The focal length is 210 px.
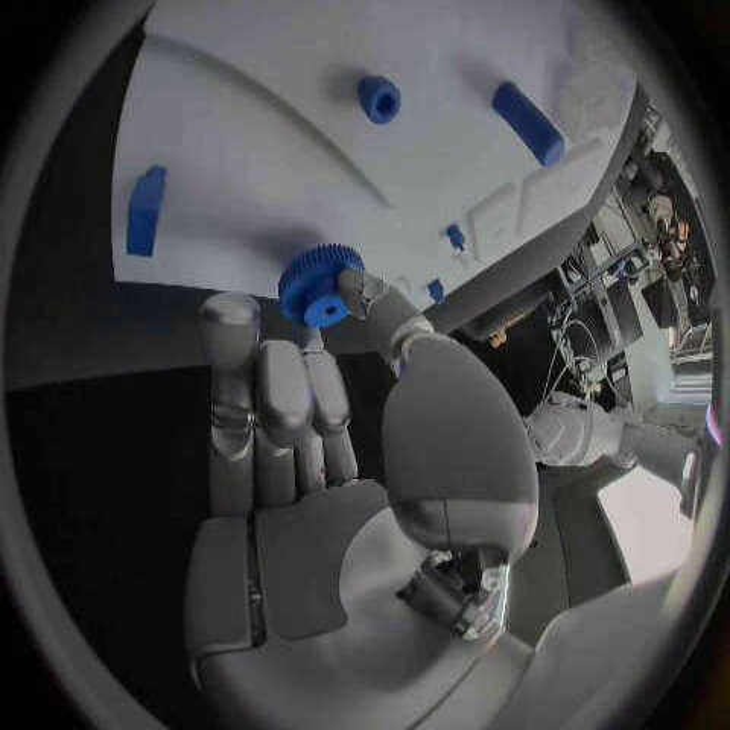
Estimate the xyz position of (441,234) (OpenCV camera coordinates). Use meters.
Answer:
(0.077, -0.096, 0.167)

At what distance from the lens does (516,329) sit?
2.176m

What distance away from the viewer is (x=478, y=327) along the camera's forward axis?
1233mm

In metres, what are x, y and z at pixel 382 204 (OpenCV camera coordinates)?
(0.016, -0.084, 0.118)

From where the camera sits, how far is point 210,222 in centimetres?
8.2

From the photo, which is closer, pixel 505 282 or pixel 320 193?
pixel 320 193

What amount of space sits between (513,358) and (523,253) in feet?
8.510

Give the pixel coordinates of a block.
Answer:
(146,207)

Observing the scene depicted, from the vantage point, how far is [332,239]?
13.3 centimetres

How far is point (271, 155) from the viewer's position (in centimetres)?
6.9

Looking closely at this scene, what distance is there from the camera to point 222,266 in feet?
0.366

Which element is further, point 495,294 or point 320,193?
point 495,294

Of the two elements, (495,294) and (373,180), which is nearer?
(373,180)

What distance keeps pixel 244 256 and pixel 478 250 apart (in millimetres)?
238

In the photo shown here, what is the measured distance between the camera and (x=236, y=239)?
0.100m

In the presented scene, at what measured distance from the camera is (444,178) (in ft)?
0.342

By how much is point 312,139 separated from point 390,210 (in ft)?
0.231

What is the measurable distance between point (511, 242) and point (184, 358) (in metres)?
0.425

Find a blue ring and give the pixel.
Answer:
[377,99]
